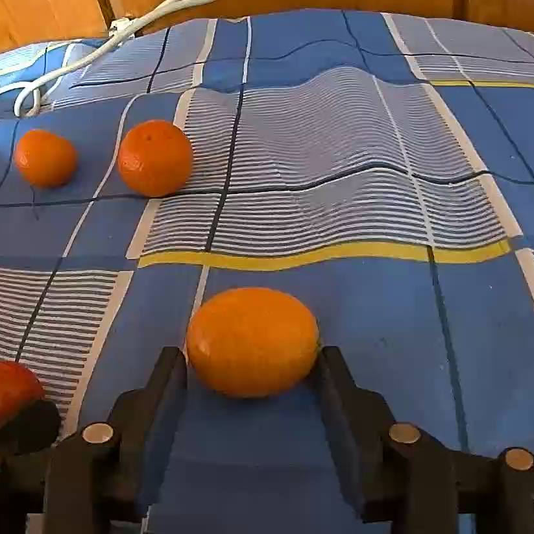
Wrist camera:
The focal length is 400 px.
Q1. Would pushing the larger orange mandarin at pixel (252,341) away from the red-orange mandarin at pixel (2,390) send it rightward in this image?
A1. Yes.

Q2. To line the red-orange mandarin at pixel (2,390) up horizontally with the larger orange mandarin at pixel (252,341) in the image, which way should it slide, left or right?
A2. Right.

